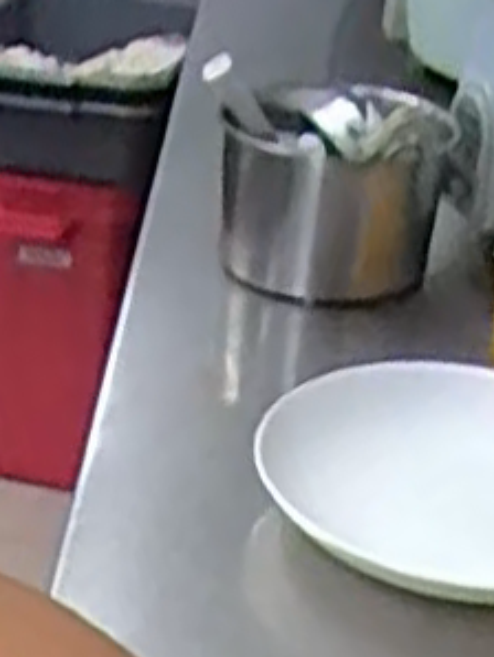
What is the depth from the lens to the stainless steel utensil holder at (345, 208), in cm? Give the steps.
Edges: (220, 178), (446, 180)
Actual span across the line of sight ≈ 19.1 cm
Span in the image = √((446 - 220)² + (180 - 178)²) = 226 px
Focal length ≈ 1430 px
Depth = focal length × actual span / span in the image = 1430 × 19.1 / 226 = 120.9 cm
